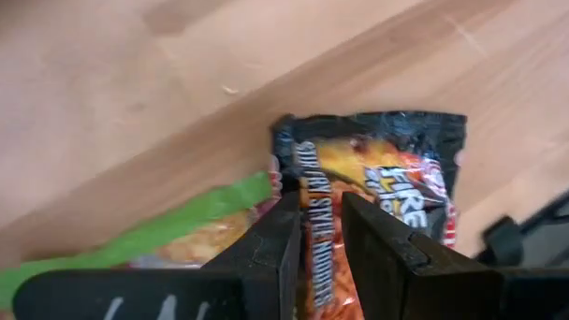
Should I tell a person facing the camera to turn to their right from the green-edged packet @ 131,245 to find the dark Fire Noodle packet @ 384,185?
Answer: no
Suppose this picture is shown in a mirrored, selfie-style preview. Does the dark Fire Noodle packet @ 384,185 appear on the right or left side of the green-edged packet @ 131,245?
Answer: left
If the photo were rotated 90 degrees clockwise, which would be further right: the green-edged packet @ 131,245 or the dark Fire Noodle packet @ 384,185?
Answer: the dark Fire Noodle packet
